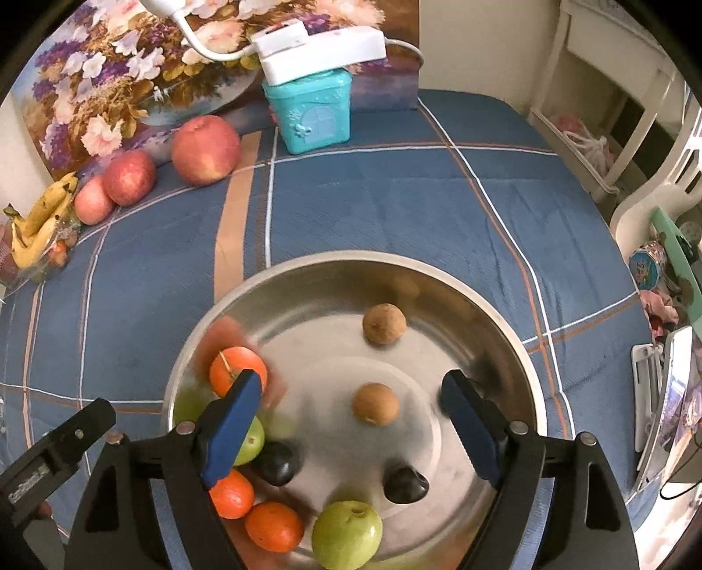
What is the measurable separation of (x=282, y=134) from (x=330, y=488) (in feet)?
0.984

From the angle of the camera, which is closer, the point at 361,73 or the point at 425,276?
the point at 425,276

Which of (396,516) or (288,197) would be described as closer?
(396,516)

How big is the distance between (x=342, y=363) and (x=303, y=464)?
7.0cm

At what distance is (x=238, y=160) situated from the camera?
0.240 m

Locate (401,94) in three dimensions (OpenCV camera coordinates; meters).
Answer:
(0.064, -0.256, 0.258)

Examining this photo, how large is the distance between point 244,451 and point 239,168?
0.843 feet

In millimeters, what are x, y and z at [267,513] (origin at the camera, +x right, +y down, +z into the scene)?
(-46, 118, 110)

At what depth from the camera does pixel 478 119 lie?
0.900 feet

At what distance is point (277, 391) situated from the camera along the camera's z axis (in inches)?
6.30

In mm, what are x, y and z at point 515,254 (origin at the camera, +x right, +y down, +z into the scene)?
(132, -37, 185)

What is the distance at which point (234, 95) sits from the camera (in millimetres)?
226

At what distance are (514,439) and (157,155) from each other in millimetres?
434

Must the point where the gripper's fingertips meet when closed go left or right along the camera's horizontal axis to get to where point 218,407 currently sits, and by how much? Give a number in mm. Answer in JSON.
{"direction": "left", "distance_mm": 46}

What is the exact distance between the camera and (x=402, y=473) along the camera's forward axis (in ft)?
0.407

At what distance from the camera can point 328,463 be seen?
0.143 meters

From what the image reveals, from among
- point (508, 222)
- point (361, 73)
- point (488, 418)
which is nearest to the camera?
point (488, 418)

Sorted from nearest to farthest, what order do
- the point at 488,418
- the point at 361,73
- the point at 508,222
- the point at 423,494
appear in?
the point at 488,418 < the point at 423,494 < the point at 508,222 < the point at 361,73

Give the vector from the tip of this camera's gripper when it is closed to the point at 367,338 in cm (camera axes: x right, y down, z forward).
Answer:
(1.0, -1.3, 4.0)

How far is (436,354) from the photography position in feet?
0.531

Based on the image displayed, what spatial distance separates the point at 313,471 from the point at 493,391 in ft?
0.398

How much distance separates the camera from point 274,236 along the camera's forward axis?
194mm

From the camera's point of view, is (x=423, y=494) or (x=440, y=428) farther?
(x=440, y=428)

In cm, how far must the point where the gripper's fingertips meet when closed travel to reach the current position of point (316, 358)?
4.4

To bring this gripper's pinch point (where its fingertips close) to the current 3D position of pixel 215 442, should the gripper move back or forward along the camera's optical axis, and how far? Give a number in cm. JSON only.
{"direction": "back", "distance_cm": 6.5}

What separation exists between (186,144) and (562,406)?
1.264 feet

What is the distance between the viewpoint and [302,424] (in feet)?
0.501
